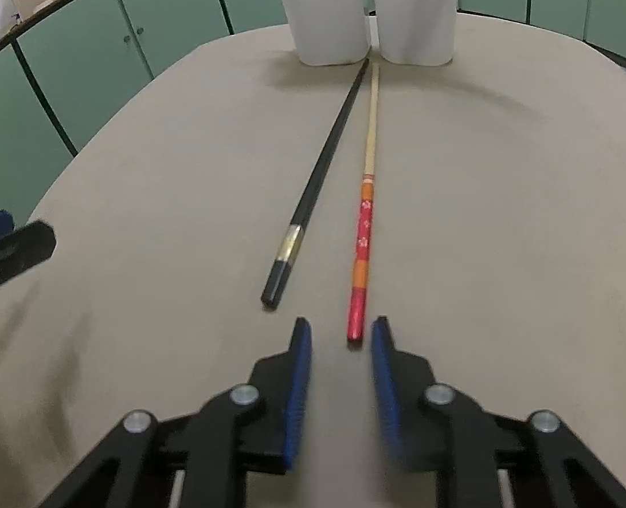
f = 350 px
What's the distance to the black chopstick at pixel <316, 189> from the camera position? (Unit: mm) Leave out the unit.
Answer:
181
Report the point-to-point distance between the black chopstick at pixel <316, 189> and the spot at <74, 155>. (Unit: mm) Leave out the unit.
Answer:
1444
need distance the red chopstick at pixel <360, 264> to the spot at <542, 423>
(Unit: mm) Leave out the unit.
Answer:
97
